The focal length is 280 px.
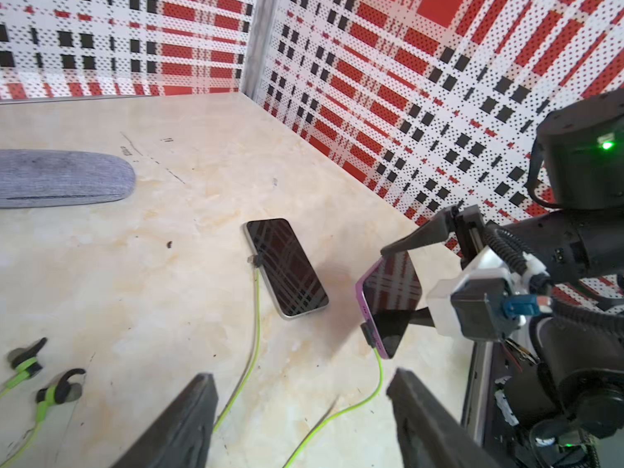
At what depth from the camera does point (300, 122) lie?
2.434ft

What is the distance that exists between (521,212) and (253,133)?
55.6cm

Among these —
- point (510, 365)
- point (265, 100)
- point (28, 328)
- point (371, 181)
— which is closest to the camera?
point (28, 328)

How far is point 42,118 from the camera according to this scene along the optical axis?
395 mm

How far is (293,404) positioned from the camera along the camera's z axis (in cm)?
27.1

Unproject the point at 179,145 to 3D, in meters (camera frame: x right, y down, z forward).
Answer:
(-0.231, -0.145, 0.475)

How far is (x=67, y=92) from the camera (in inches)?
18.81

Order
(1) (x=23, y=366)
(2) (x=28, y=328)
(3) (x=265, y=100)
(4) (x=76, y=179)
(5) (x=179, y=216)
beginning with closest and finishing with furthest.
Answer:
(1) (x=23, y=366) → (2) (x=28, y=328) → (4) (x=76, y=179) → (5) (x=179, y=216) → (3) (x=265, y=100)

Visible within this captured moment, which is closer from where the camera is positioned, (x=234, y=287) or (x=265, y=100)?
(x=234, y=287)

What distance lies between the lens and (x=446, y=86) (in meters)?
0.538

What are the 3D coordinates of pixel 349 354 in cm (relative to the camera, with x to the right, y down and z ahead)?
(4.3, 13.1, 33.0)

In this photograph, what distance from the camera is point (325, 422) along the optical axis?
10.66 inches

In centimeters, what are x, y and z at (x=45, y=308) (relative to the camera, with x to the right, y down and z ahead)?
(-23.7, 6.2, 24.1)

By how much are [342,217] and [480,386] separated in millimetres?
301

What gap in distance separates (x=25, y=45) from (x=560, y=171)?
69.7 cm

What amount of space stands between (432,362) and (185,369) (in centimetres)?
29.6

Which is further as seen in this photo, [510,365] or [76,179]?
[510,365]

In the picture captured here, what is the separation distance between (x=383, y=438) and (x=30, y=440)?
0.285m

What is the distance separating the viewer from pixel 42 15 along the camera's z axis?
0.404 metres

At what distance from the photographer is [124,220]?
1.088 feet

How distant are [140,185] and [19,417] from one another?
0.264m

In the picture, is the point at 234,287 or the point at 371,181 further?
the point at 371,181

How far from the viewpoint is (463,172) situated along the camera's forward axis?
1.891 feet
